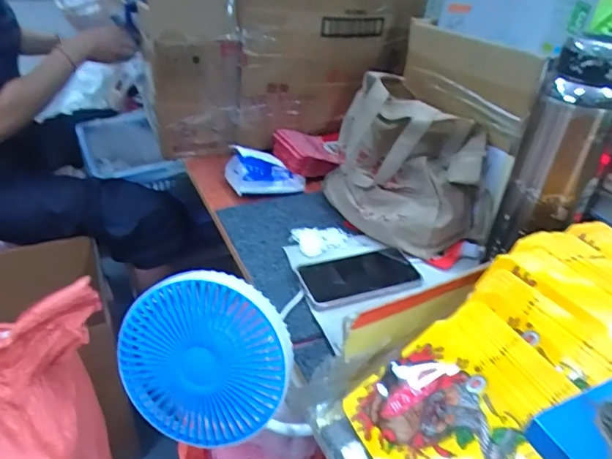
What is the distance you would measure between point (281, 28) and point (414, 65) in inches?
9.50

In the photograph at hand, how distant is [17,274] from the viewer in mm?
957

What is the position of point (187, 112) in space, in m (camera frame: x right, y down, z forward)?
(-0.224, -0.223, 0.895)

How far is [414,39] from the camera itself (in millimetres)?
729

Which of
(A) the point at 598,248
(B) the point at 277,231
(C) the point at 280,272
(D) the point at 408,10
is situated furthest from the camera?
(D) the point at 408,10

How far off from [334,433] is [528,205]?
35.5cm

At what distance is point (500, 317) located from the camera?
41.5cm

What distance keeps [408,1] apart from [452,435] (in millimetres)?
754

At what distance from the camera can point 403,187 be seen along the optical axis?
0.697 metres

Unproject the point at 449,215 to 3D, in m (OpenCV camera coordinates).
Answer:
(0.203, -0.019, 0.665)

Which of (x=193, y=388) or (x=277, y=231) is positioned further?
(x=277, y=231)

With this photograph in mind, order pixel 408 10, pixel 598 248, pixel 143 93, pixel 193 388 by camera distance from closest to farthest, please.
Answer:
pixel 193 388
pixel 598 248
pixel 408 10
pixel 143 93

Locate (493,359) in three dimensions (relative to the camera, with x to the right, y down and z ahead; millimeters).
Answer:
(156, 108, 391)

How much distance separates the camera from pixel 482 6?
2.105 feet

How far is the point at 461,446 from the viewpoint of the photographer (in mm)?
379

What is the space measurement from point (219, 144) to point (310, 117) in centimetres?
20.0

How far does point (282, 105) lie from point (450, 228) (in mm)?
426

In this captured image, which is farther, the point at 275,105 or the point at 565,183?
the point at 275,105

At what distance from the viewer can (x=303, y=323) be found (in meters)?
0.559

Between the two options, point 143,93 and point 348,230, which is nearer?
point 348,230

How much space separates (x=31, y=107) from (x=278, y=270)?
1.887ft

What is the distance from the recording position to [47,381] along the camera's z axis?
0.409 metres

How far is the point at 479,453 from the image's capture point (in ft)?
1.224
